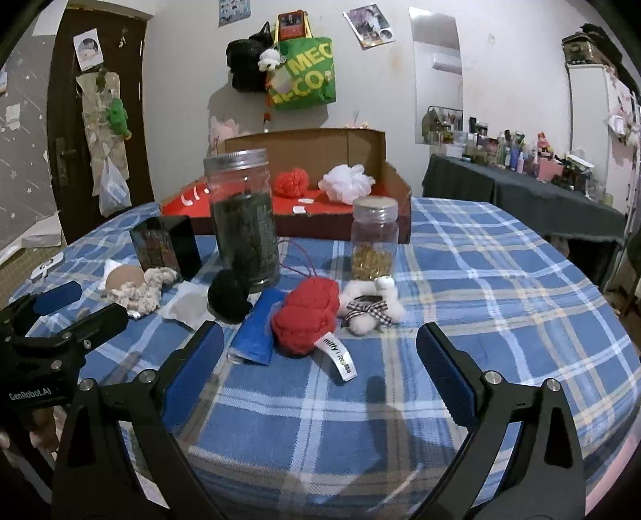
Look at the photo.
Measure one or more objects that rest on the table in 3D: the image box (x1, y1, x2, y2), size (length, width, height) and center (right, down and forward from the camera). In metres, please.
red plush toy: [271, 276, 340, 356], [0.062, 0.039, 0.026], [-0.006, 0.042, 0.177] m

